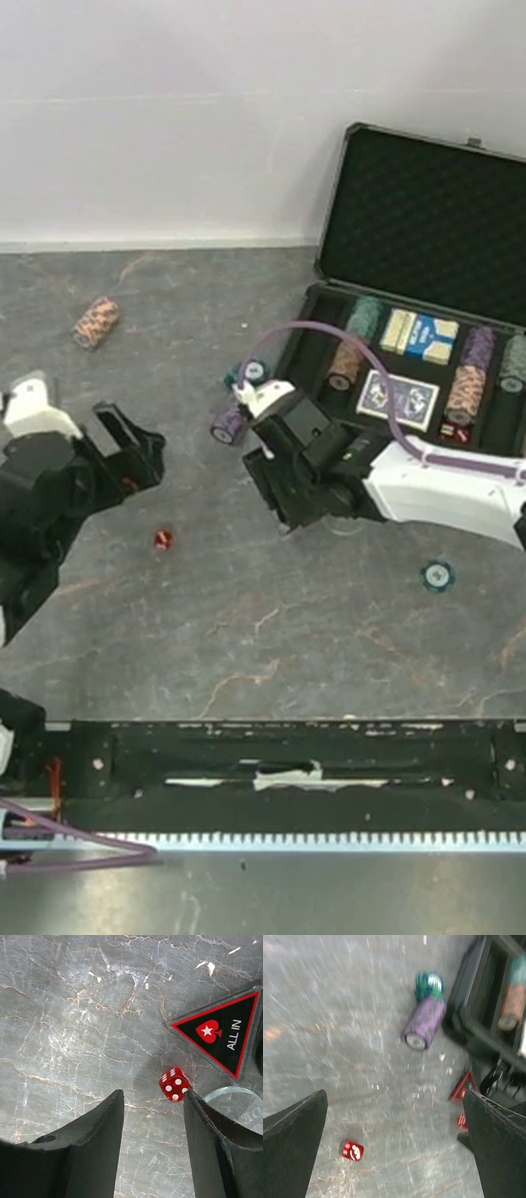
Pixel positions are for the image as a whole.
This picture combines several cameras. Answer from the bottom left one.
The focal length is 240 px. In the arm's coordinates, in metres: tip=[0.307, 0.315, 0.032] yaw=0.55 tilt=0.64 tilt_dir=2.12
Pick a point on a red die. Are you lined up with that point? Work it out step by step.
Red die: pixel (175, 1084)
Going straight down, the gripper lands at: (153, 1082)
Offset right in the image: about 0.015 m
Offset up in the image: about 0.001 m
Image right, in the arm's axes = (cos(yaw), sin(yaw)) = (cos(0.55), sin(0.55)) = (0.853, 0.523)
Image up, in the arm's axes = (-sin(yaw), cos(yaw)) = (-0.523, 0.853)
Move = offset right * image right + offset up * image up = 0.015 * (0.853, 0.523) + 0.001 * (-0.523, 0.853) = (0.012, 0.009) m
Target = tip + move = (0.307, 0.315) + (0.012, 0.009) = (0.319, 0.324) m
Length of the move = sqrt(0.012^2 + 0.009^2) = 0.015 m
Lined up (within 0.02 m)? 0.015 < 0.02, so yes
